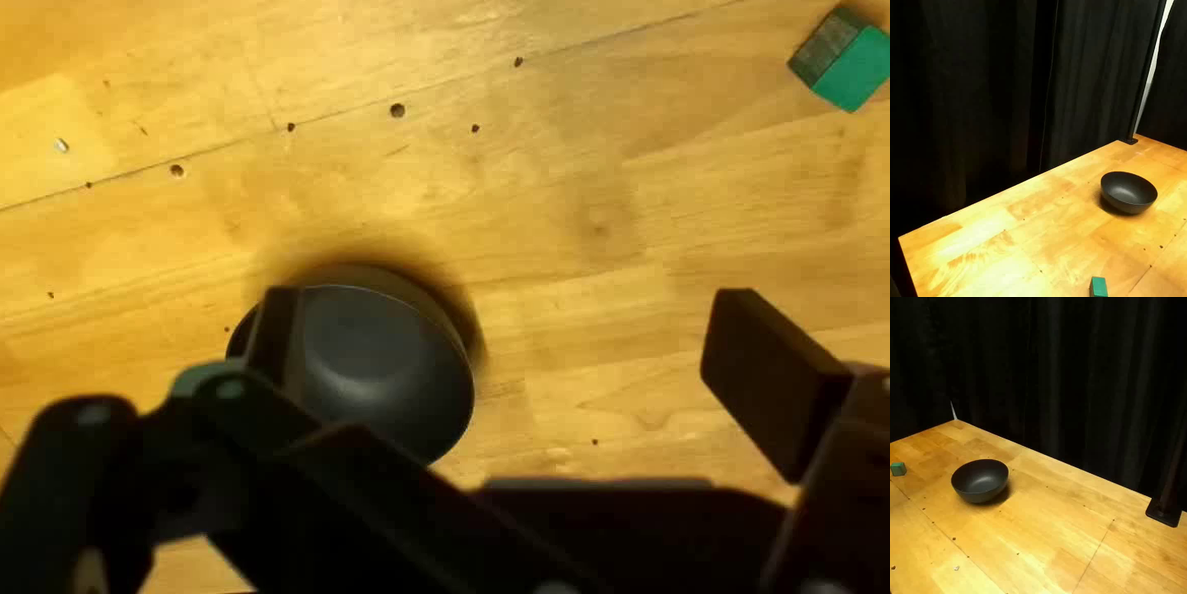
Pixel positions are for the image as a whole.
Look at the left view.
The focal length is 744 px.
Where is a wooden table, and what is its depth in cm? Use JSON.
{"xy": [633, 224], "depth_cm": 48.5}
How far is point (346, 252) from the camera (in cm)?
53.4
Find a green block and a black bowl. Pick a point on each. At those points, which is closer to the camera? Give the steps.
Green block: pixel (850, 62), depth: about 37.7 cm
Black bowl: pixel (380, 367), depth: about 57.4 cm
Compare the depths: 37.7 < 57.4
Closer to the camera: green block
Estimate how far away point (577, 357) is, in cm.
54.6
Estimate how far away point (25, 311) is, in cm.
62.0
